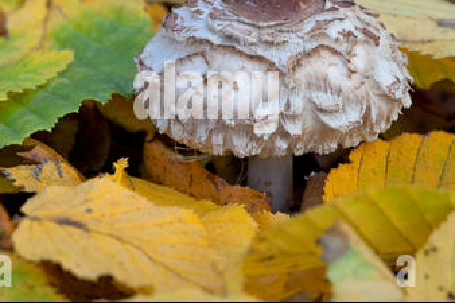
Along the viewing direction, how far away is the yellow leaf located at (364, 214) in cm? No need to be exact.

27 cm

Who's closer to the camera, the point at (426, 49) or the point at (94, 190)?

the point at (94, 190)

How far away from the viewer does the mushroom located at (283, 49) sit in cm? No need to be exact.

30 cm

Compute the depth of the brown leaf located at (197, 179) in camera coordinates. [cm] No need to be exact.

33 cm

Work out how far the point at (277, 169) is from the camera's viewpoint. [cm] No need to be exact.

34 cm

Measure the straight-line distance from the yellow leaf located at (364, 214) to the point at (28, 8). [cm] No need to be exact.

17 cm

